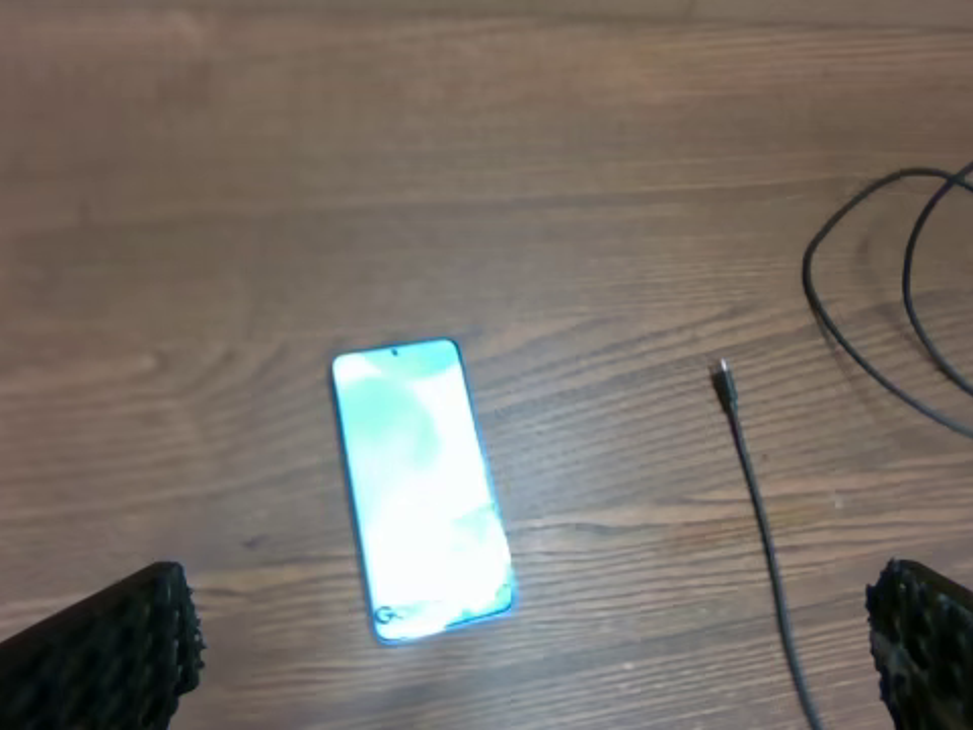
<question>Along the gripper's pointing direction, how far is the fingertip plane from the phone?
a: 0.20 metres
b: 0.10 metres
c: 0.40 metres
d: 0.79 metres</question>
<answer>a</answer>
<question>The gripper must shift which way to line up with the phone, left or right?
a: right
b: left</question>
<answer>b</answer>
